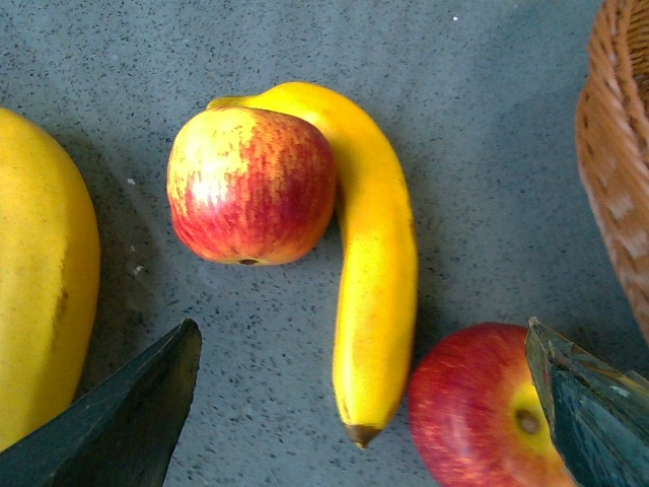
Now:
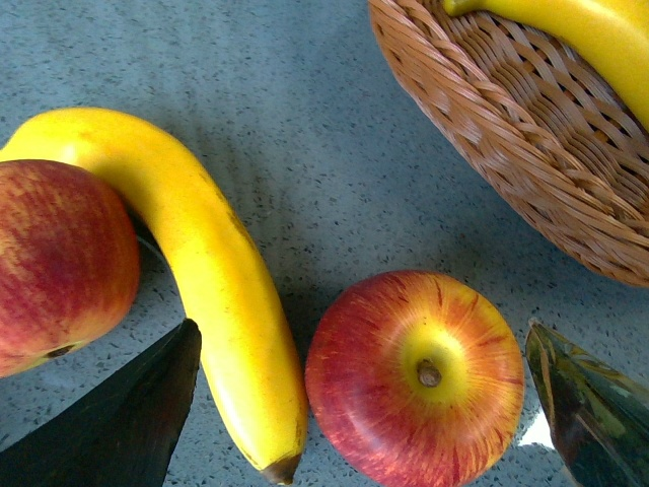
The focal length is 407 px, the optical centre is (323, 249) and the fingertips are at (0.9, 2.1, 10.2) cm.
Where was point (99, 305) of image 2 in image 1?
[298, 243]
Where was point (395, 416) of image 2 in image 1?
[494, 438]
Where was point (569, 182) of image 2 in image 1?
out of view
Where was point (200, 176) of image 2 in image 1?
[399, 181]
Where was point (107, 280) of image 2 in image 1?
[313, 228]
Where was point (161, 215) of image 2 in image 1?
[360, 197]
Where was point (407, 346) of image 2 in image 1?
[521, 392]
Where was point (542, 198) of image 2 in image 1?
out of view
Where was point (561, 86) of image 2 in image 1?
out of view
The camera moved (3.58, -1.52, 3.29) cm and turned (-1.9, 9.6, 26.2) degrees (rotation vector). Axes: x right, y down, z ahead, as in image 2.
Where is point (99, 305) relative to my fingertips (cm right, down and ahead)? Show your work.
In image 1: (298, 243)
Lens distortion: small
Without the rotation = (298, 243) rotated by (1.9, -9.6, -26.2) degrees = (227, 257)
Shift in x = 227 - 99 = 128 px
Pixels from centre = 227 - 323 = -96 px
Depth = (focal length * move right - pixels from centre * move ahead) / shift = (407 * 3.58 - (-96) * 3.29) / 128 = (1457.06 - (-315.84)) / 128 = 1772.9 / 128 = 13.9 cm
Right of the camera = (x - centre x) * depth / focal length = (99 - 323) * 13.9 / 407 = -7.7 cm
Down from the camera = (y - centre y) * depth / focal length = (305 - 249) * 13.9 / 407 = 1.9 cm
Offset = (right, down, depth) - fingertips = (-7.7, 1.9, 13.9) - (0.9, 2.1, 10.2) = (-8.6, -0.2, 3.7) cm
Between the fingers? no
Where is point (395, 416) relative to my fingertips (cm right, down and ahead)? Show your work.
In image 1: (494, 438)
Lens distortion: small
Without the rotation = (494, 438) rotated by (1.9, -9.6, -26.2) degrees = (476, 338)
Shift in x = 476 - 395 = 81 px
Pixels from centre = 476 - 323 = 153 px
Depth = (focal length * move right - pixels from centre * move ahead) / shift = (407 * 3.58 - 153 * 3.29) / 81 = (1457.06 - 503.37) / 81 = 953.69 / 81 = 11.8 cm
Right of the camera = (x - centre x) * depth / focal length = (395 - 323) * 11.8 / 407 = 2.1 cm
Down from the camera = (y - centre y) * depth / focal length = (416 - 249) * 11.8 / 407 = 4.8 cm
Offset = (right, down, depth) - fingertips = (2.1, 4.8, 11.8) - (0.9, 2.1, 10.2) = (1.2, 2.7, 1.6) cm
Between the fingers? no
